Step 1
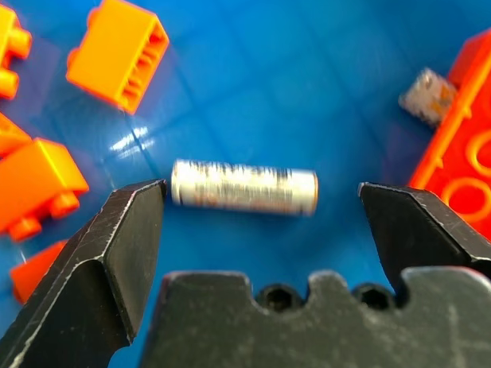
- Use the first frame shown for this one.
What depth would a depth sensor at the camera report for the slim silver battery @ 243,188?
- 9.9 cm
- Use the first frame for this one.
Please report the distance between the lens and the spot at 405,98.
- 10.3 cm
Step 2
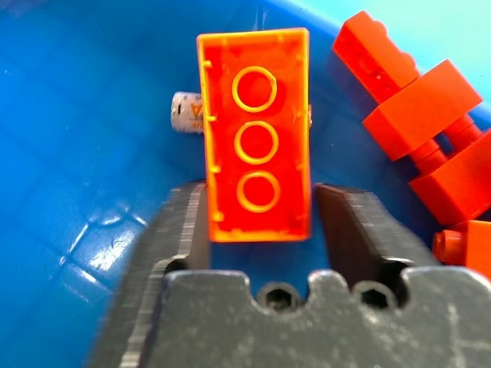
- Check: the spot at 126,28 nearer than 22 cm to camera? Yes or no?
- yes
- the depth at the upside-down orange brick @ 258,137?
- 9.3 cm
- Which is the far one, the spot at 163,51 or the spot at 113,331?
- the spot at 163,51
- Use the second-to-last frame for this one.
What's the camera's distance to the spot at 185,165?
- 10.0 cm
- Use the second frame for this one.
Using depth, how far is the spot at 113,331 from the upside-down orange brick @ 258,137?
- 6.3 cm
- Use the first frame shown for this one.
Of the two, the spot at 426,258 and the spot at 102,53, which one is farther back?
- the spot at 102,53
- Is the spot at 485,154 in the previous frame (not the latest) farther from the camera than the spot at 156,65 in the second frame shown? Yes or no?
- no
